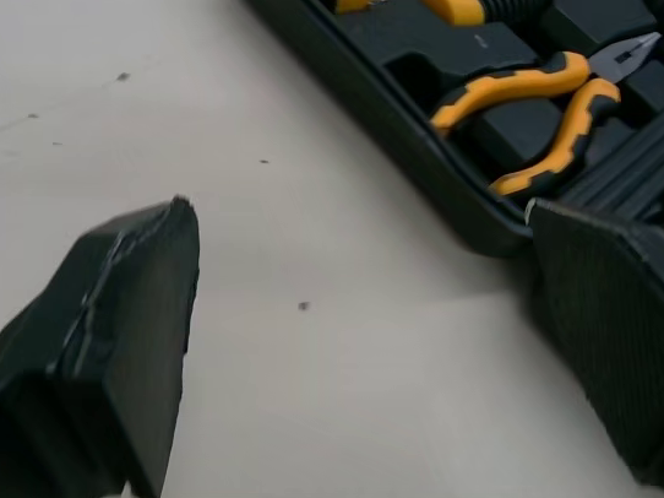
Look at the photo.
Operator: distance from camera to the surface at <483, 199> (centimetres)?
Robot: 17.7 centimetres.
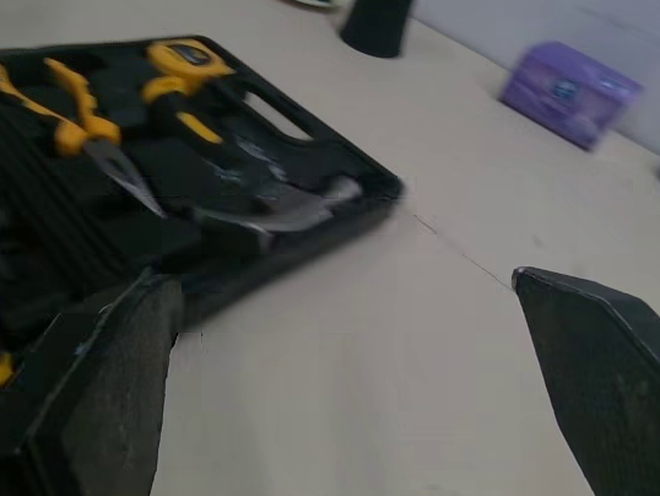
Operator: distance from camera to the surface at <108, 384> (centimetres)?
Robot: 6.4 centimetres.
